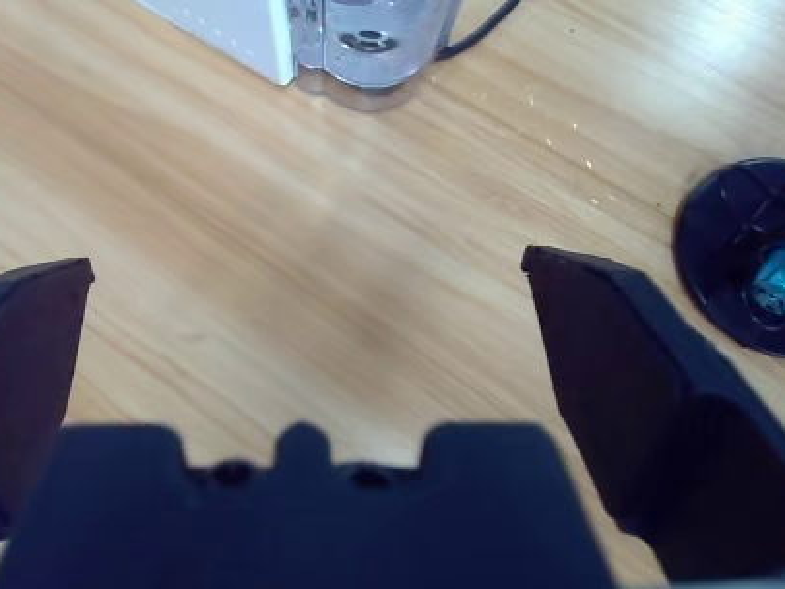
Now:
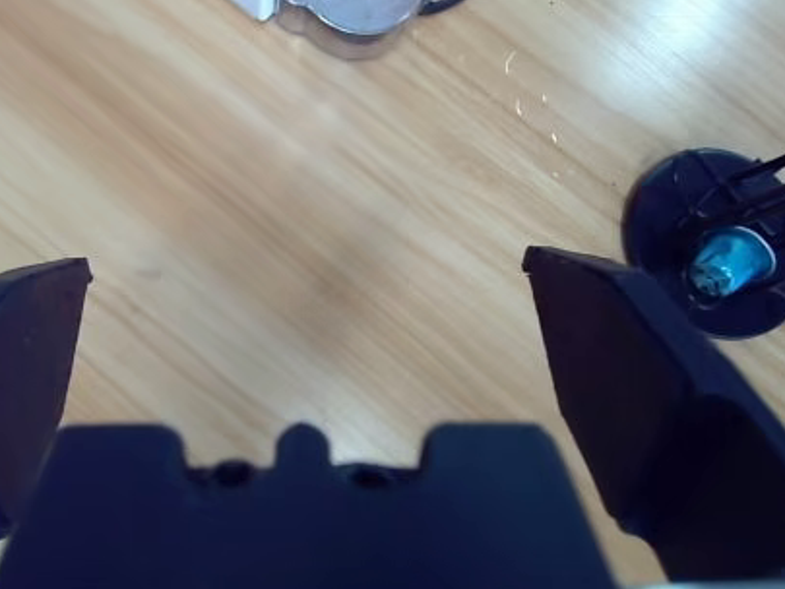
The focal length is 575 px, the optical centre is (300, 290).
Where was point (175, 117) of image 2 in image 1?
[207, 185]
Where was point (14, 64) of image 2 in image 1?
[59, 152]
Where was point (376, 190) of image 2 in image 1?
[408, 236]
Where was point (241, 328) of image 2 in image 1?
[284, 384]
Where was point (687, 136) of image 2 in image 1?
[733, 148]
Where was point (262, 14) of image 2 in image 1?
[282, 80]
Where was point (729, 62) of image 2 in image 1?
[771, 67]
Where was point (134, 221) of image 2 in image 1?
[175, 288]
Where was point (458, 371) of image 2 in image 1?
[509, 413]
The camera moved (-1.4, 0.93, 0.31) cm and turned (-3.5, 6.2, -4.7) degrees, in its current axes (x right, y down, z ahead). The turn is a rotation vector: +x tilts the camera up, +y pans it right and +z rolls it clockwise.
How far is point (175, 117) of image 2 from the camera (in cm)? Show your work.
In image 1: (207, 185)
Lens distortion: small
With the camera's turn undone = (207, 185) rotated by (3.5, -6.2, 4.7) degrees = (151, 135)
Shift in x = 151 − 175 = -24 px
Pixels from centre = 151 − 300 = -149 px
Depth = (focal length × move right − pixels from centre × move ahead) / shift = (575 × (-1.4) − (-149) × 0.31) / (-24) = (-805 − (-46.19)) / (-24) = -758.81 / (-24) = 31.6 cm
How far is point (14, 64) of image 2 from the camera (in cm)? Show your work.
In image 1: (59, 152)
Lens distortion: small
With the camera's turn undone = (59, 152) rotated by (3.5, -6.2, 4.7) degrees = (-8, 82)
Shift in x = -8 − 14 = -22 px
Pixels from centre = -8 − 300 = -308 px
Depth = (focal length × move right − pixels from centre × move ahead) / shift = (575 × (-1.4) − (-308) × 0.31) / (-22) = (-805 − (-95.48)) / (-22) = -709.52 / (-22) = 32.3 cm
